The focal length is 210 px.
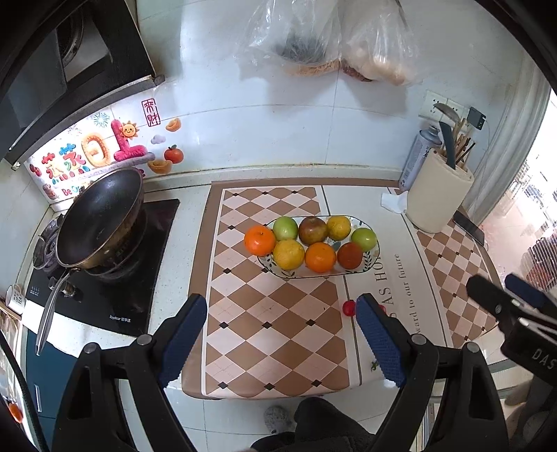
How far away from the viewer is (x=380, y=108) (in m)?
0.445

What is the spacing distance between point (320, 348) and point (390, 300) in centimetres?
18.3

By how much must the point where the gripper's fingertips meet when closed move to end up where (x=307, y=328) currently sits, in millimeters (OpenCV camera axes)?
(50, 139, 241)

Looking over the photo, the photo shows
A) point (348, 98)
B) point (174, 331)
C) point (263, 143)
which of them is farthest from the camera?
point (263, 143)

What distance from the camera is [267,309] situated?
0.394 metres

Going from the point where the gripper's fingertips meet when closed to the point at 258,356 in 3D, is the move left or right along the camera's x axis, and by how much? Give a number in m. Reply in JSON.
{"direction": "left", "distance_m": 0.038}

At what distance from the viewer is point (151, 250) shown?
18.30 inches

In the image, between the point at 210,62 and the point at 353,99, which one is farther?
the point at 353,99

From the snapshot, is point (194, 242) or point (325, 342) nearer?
point (325, 342)

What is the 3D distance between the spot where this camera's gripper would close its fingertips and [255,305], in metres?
0.291

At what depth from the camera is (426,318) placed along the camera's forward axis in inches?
14.37

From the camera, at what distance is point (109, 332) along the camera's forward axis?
1.091 feet

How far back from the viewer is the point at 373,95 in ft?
1.366

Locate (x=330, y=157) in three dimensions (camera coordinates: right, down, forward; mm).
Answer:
(147, -229, 583)

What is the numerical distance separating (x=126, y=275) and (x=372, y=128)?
747 mm

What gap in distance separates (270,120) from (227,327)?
482mm

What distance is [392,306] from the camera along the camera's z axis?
0.389m

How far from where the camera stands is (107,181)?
17.35 inches

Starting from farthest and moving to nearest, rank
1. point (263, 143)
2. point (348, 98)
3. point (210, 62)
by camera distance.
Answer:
point (263, 143)
point (348, 98)
point (210, 62)

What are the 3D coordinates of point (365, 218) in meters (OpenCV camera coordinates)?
(0.226, -0.045, 0.533)

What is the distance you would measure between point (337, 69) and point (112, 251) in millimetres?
635

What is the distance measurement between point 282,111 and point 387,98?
0.282m

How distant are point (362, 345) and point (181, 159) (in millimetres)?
648

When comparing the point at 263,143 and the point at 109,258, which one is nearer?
the point at 109,258

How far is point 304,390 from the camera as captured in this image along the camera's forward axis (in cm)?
30.0

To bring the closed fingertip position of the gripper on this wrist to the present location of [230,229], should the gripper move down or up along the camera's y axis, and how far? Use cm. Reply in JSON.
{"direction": "up", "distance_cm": 5.1}

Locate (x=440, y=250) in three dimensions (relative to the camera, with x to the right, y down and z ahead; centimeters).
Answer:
(44.2, 4.0, 47.0)
